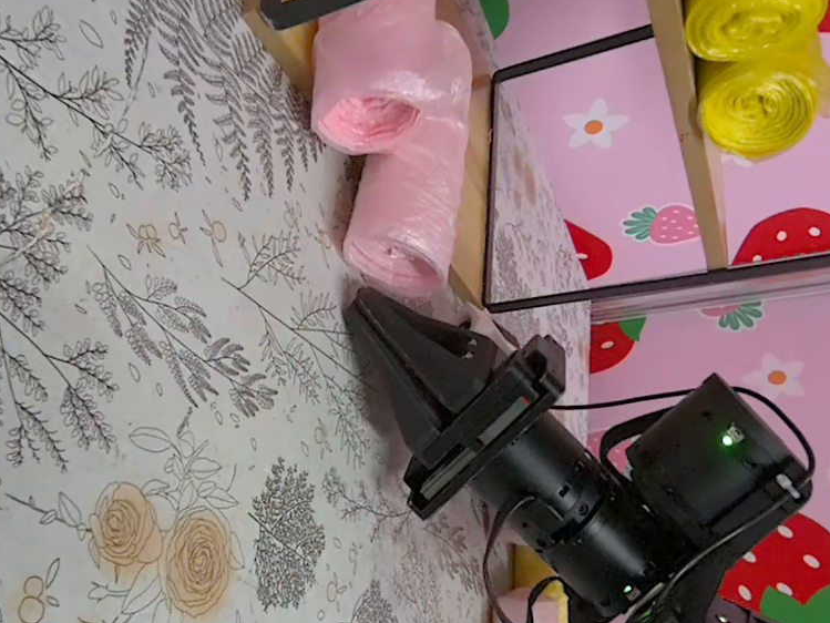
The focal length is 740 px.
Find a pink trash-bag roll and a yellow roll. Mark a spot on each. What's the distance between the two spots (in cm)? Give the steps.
Pink trash-bag roll: at (397, 245), depth: about 38.8 cm
Yellow roll: at (759, 6), depth: about 30.3 cm
Gap across the image: about 16.3 cm
Depth gap = 38.8 - 30.3 = 8.5 cm
Total distance = sqrt(gap across the image^2 + depth gap^2) = sqrt(16.3^2 + 8.5^2) = 18.4 cm
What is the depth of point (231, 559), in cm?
29.7
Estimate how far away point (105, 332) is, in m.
0.25
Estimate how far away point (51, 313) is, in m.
0.23
